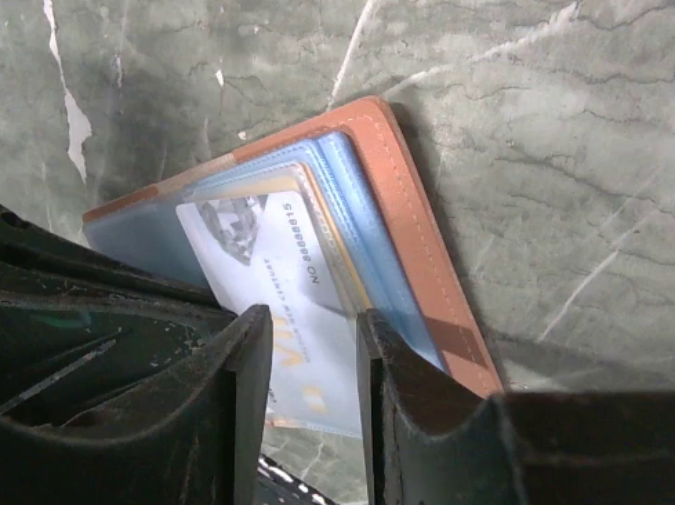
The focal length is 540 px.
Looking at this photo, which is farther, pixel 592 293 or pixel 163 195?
pixel 163 195

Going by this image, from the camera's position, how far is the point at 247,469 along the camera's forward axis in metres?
0.107

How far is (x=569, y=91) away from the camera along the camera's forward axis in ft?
0.350

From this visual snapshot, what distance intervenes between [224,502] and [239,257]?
9.3 cm

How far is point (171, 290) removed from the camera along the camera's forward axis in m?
0.181

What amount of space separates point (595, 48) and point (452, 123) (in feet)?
0.108

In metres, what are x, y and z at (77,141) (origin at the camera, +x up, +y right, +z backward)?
(0.045, -0.105, -0.217)

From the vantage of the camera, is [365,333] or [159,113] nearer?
[365,333]

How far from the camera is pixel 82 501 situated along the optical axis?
4.5 cm

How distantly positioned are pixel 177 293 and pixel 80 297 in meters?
0.031

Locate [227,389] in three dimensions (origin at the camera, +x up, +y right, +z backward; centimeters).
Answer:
(-2.3, -1.9, -9.2)

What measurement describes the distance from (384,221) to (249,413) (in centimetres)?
5.6

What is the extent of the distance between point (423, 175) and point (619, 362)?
6.3 centimetres

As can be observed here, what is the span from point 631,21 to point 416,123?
48 mm

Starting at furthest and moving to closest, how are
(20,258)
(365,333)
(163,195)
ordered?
1. (163,195)
2. (20,258)
3. (365,333)

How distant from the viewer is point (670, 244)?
108mm

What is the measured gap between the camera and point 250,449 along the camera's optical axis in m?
0.111

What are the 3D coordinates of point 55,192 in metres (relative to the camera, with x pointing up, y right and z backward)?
(0.027, -0.129, -0.246)

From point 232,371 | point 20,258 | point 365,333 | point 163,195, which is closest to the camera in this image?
point 232,371

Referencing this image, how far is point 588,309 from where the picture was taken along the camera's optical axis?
4.87 inches

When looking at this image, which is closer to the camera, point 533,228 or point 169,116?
point 533,228

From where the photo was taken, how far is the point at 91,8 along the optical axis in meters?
0.178

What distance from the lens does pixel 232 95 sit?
15.8 centimetres
